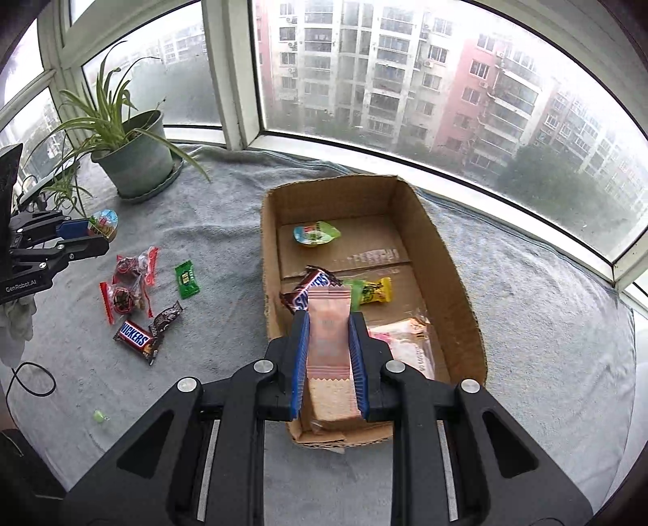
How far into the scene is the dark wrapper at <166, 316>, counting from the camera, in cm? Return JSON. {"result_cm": 22.8}
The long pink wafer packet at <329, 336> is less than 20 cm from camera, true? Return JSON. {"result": true}
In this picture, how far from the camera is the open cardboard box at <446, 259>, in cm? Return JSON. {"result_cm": 22.5}
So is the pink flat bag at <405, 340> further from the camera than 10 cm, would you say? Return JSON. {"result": true}
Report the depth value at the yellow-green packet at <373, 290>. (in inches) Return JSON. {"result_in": 10.0}
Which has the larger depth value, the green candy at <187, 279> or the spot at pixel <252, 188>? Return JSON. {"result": "spot at pixel <252, 188>"}
